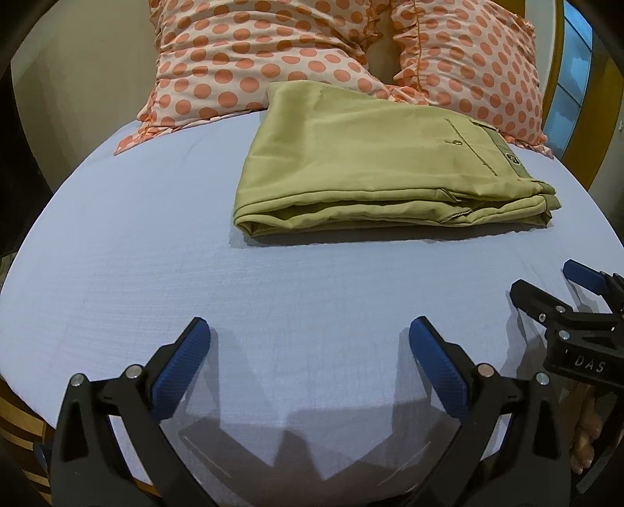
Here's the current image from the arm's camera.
Judging from the image, how far is the surface at (374, 166) from the surface at (467, 148)? 14.5 cm
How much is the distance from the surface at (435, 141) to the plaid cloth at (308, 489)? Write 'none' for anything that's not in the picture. none
What's the camera's distance to the surface at (456, 264)? 14.4 cm
At which pixel can you see a pale blue bed sheet, and how far away, in cm? Write 'none' for anything that's not in the picture. (156, 250), 15.2 cm
Give the pixel coordinates of the khaki pants. Write 'none' for anything that's not in the picture. (374, 164)
